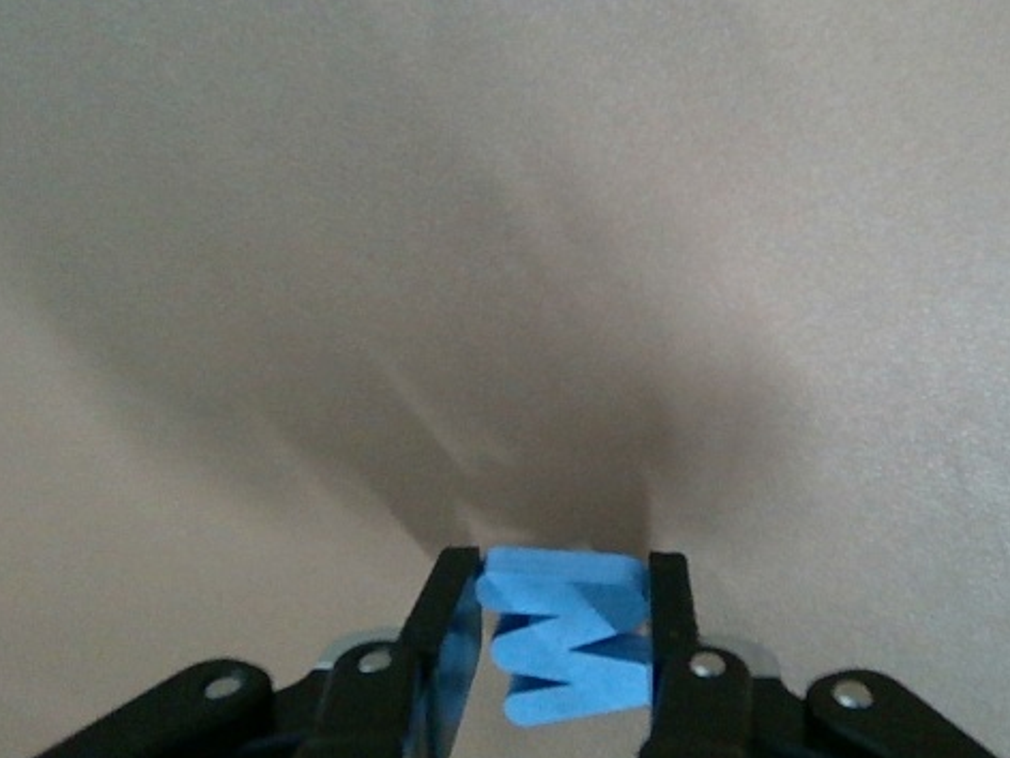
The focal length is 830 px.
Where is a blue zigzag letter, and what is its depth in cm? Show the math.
Location: (572, 649)
Opposite edges: (494, 637), (635, 633)
Apparent span = √((635 - 494)² + (637 - 633)²) = 141 px
True span ≈ 2.7 cm
Distance from the camera = focal length · true span / apparent span = 830 · 2.7 / 141 = 15.9 cm
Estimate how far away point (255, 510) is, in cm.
17.9
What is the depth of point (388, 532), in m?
0.176
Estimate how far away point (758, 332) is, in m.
0.160
